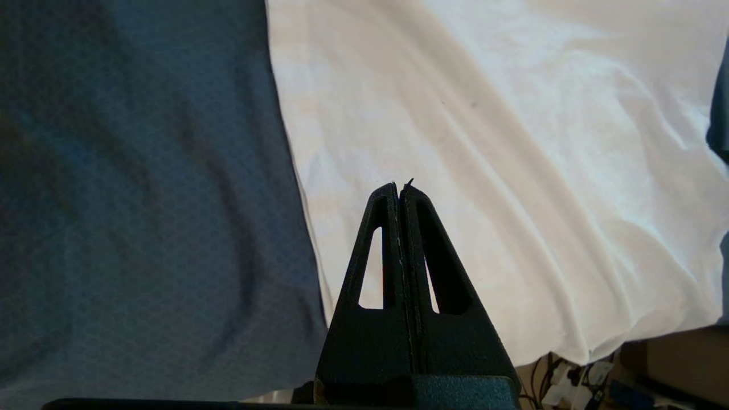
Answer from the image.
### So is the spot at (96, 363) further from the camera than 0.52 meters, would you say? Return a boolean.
False

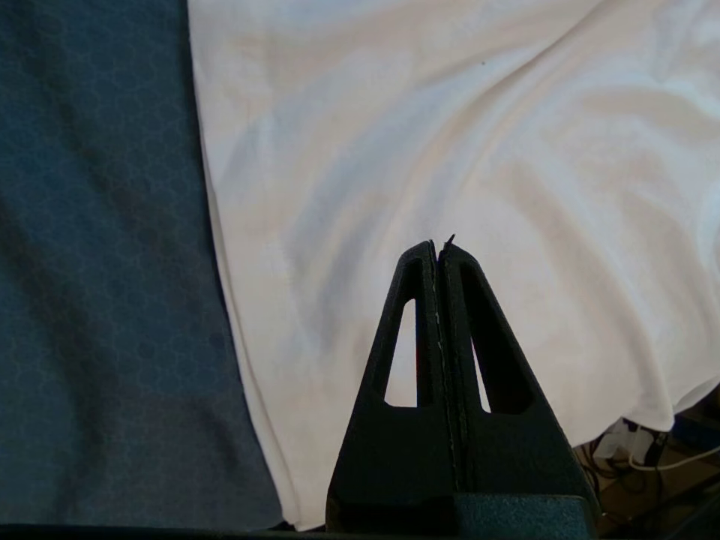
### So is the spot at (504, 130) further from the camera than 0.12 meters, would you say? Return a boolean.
True

